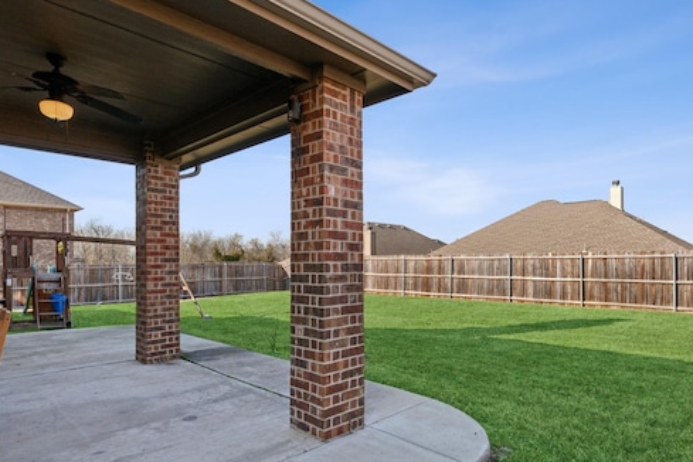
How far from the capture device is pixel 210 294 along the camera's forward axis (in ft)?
63.5

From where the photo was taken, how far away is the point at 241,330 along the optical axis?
842cm

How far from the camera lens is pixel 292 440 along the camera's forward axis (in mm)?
2993

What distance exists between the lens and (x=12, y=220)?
60.0ft

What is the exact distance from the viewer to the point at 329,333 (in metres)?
3.01

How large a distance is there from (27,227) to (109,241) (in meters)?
12.6

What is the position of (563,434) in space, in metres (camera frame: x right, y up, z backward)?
(1.72, -1.61, -3.05)

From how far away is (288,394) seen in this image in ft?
13.2

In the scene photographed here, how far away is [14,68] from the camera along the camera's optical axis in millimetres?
3781

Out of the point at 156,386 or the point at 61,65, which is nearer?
the point at 61,65

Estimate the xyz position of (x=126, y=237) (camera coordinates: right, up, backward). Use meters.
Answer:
(-13.21, -0.49, -26.47)

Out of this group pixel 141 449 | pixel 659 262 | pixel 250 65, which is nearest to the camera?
pixel 141 449

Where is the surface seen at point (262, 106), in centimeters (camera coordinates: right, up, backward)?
(-74, 111, -391)

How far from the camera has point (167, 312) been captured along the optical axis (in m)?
5.54

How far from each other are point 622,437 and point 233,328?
7.42 m

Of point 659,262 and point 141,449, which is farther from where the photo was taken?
point 659,262

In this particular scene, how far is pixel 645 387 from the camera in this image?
4.19 metres

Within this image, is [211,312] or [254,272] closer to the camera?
[211,312]

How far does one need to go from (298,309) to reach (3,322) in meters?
2.02

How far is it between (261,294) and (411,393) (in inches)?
626

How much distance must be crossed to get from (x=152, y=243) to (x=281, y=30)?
3.70 m

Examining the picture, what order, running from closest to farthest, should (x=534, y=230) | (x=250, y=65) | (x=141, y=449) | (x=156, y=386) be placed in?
(x=141, y=449) → (x=250, y=65) → (x=156, y=386) → (x=534, y=230)

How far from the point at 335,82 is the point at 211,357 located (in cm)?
414
